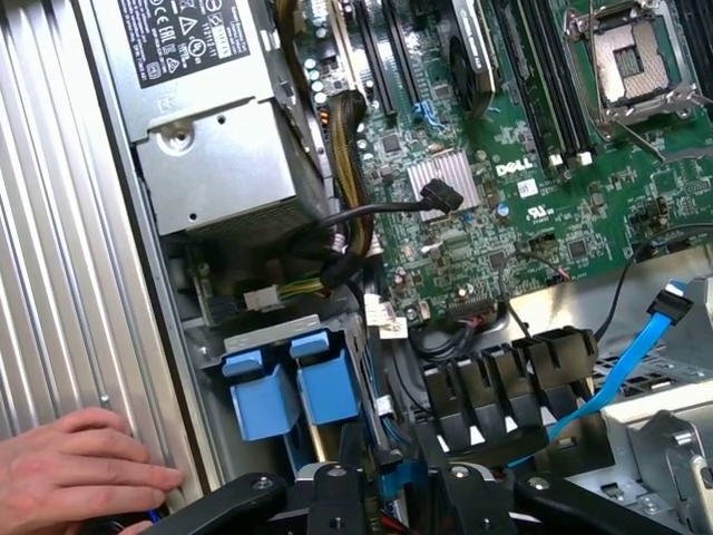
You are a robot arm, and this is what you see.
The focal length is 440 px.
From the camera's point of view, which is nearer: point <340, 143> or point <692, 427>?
Point <692, 427>.
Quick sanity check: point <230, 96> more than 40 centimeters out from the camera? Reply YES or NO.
NO.
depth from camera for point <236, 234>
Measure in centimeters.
Roughly 23.1 centimeters.
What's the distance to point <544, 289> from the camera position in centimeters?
Roughly 32.7 centimeters.
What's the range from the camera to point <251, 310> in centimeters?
Roughly 25.4 centimeters.
